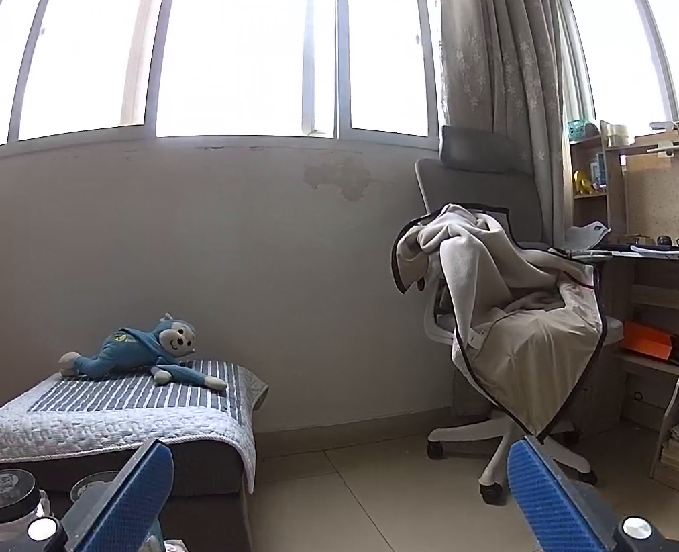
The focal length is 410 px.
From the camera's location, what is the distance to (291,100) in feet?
4.48

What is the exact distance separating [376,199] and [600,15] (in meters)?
1.68

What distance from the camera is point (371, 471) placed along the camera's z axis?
1197 mm

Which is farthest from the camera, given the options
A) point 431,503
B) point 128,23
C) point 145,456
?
point 128,23

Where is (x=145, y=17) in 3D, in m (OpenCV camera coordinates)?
(-0.689, -0.956, 1.161)

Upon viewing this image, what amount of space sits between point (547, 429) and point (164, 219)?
121.4 cm

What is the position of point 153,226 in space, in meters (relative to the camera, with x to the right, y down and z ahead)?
(-0.570, -0.163, 1.182)

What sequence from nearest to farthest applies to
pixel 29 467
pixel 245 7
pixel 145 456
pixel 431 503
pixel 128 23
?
pixel 145 456 → pixel 29 467 → pixel 431 503 → pixel 128 23 → pixel 245 7

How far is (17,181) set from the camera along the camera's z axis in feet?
3.36

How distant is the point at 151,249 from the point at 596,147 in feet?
5.97

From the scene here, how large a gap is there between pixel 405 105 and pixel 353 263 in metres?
0.66

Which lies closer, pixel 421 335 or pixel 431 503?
pixel 431 503

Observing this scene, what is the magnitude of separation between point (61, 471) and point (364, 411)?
1047 millimetres

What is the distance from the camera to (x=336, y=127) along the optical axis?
4.489 ft

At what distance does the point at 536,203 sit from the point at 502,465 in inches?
36.93

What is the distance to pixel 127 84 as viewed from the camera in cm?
117.1

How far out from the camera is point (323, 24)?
1377 mm

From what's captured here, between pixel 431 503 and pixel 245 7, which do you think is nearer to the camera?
pixel 431 503

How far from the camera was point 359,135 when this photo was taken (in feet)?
4.55

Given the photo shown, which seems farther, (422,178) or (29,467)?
(422,178)

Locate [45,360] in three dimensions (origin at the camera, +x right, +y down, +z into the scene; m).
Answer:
(-0.947, 0.241, 1.065)

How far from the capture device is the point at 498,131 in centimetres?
145.8

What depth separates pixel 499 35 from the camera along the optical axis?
4.495ft
